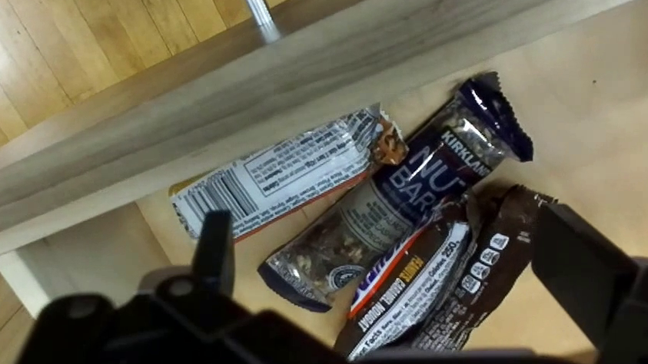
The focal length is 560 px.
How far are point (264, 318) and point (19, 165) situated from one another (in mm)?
124

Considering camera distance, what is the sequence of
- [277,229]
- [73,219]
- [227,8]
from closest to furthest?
1. [73,219]
2. [277,229]
3. [227,8]

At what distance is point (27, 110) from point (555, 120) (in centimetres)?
111.9

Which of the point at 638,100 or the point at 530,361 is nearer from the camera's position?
the point at 530,361

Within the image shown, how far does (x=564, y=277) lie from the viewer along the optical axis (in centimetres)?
15.1

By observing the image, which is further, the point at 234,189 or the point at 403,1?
the point at 234,189

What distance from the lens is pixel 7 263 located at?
23.1cm

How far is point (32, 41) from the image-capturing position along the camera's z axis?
1.058 m

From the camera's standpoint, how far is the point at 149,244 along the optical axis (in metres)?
0.323

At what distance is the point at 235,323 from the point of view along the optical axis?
98 millimetres

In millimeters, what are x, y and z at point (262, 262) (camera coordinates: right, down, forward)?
(-36, 46, 324)

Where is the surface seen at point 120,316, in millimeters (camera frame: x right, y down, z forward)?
(-41, 27, 112)

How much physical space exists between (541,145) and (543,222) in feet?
0.415

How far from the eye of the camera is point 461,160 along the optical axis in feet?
0.869

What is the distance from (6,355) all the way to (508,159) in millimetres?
630

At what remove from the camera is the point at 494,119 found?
261 millimetres

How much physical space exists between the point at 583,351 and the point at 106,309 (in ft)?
0.944

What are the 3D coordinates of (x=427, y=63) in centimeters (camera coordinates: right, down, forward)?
(2.9, -3.3, 16.0)

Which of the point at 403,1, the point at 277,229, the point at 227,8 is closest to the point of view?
the point at 403,1

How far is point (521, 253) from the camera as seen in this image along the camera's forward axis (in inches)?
10.49

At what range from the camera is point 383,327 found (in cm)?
29.0

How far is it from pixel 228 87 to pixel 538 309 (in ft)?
0.746
